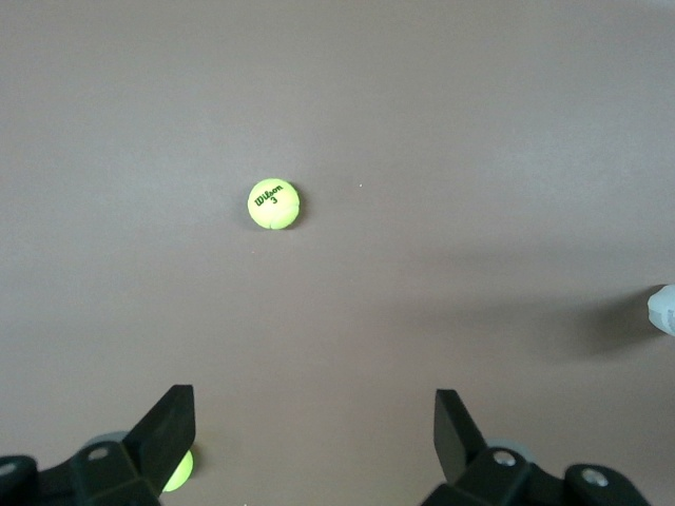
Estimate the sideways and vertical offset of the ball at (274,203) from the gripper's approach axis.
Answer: left 75 millimeters / up 99 millimeters
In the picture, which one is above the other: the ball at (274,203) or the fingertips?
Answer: the ball at (274,203)
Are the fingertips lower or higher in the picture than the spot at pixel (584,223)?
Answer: lower
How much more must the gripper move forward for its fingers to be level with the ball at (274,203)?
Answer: 373 millimeters
